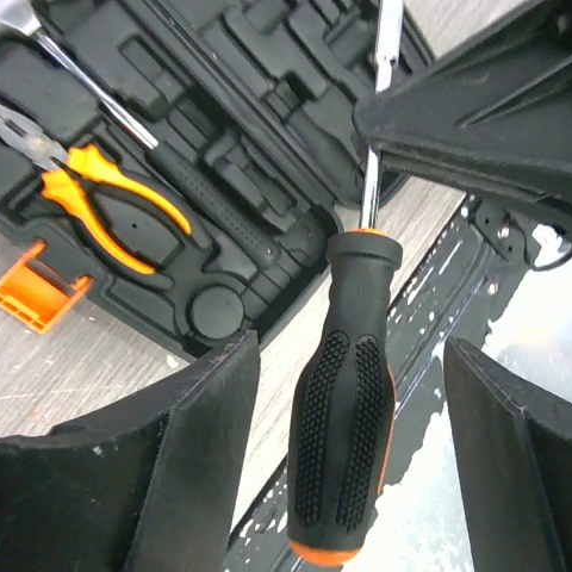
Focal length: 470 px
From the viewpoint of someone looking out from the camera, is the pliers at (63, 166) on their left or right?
left
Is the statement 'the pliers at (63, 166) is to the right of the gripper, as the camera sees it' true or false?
false
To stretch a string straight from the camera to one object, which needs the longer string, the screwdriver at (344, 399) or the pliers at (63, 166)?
the pliers
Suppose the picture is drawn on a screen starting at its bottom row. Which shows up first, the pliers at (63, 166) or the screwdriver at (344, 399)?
the screwdriver
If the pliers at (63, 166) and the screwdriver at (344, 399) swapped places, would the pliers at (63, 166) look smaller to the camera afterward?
no
